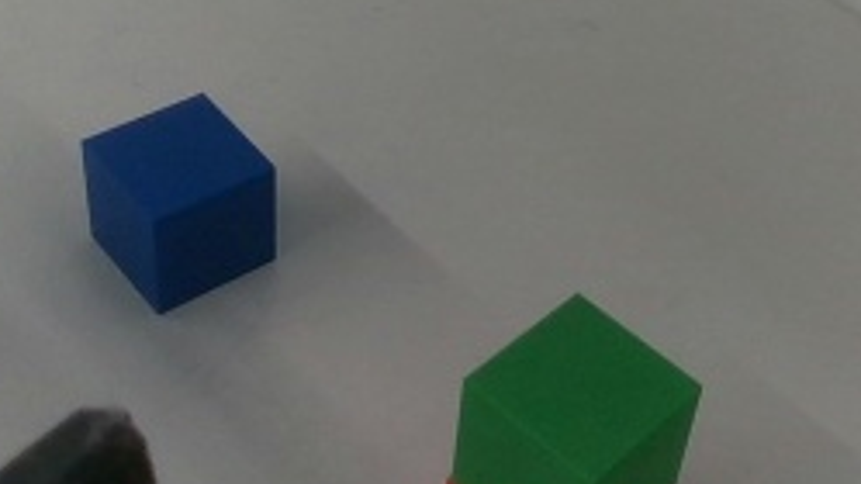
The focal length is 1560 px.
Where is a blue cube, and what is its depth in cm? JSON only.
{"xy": [184, 209], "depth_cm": 55.8}
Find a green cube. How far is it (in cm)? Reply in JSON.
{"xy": [575, 416], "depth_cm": 44.3}
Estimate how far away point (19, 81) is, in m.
0.67
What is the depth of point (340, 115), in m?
0.68
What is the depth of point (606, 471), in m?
0.43
